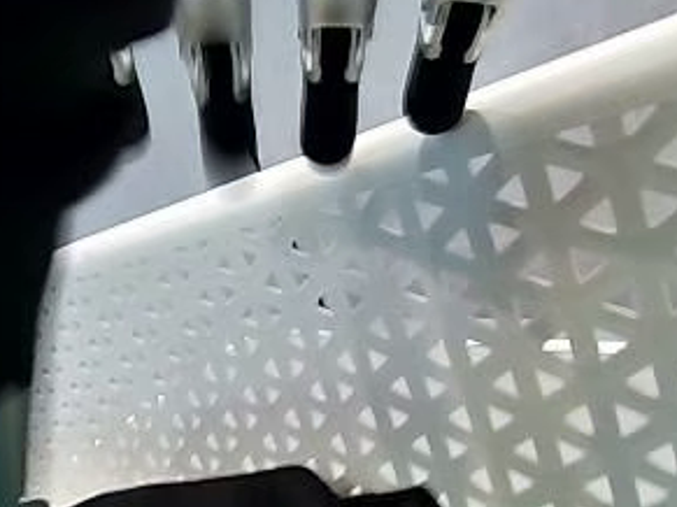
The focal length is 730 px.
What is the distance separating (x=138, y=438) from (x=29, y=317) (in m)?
0.233

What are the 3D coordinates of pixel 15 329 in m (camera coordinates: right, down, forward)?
(-0.030, 0.007, 0.065)

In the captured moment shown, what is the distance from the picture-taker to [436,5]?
0.442 feet

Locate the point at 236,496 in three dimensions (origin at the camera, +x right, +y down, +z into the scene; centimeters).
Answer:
(-2.1, 5.1, 14.9)

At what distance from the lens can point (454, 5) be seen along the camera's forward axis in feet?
0.427

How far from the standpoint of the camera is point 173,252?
0.796 feet

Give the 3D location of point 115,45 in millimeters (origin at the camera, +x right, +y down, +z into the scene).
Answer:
(-19, -18, 63)

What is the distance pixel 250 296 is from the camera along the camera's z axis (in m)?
0.230

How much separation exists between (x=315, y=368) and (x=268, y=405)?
2.8 cm

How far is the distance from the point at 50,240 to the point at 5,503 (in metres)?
0.033

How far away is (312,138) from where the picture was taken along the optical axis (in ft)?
0.587

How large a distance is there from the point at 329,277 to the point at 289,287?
1.9 centimetres

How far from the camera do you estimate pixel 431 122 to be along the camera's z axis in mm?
166

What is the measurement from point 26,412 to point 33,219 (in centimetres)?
2.5

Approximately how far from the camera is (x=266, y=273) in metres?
0.223

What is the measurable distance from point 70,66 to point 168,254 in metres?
0.190

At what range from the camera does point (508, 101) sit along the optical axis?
6.12 inches

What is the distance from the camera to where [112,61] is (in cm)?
6.9
